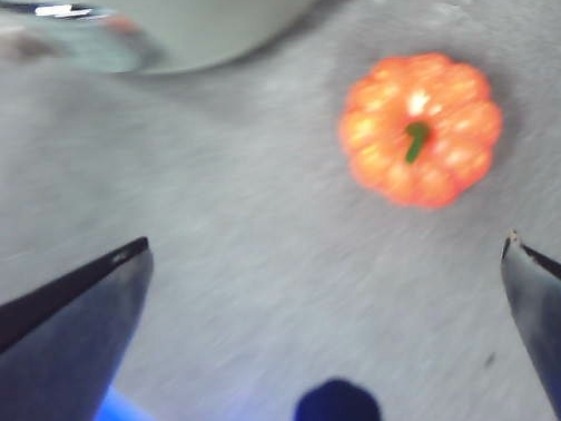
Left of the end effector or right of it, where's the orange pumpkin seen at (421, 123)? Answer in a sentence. To center on the orange pumpkin seen at (421, 123), the arm must translate right.
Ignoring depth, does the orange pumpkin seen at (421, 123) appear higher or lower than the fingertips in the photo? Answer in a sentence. In the photo, the orange pumpkin seen at (421, 123) appears higher than the fingertips.
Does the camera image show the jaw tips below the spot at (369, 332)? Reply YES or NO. NO.
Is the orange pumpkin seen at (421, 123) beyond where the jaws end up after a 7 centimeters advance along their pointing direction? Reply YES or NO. YES
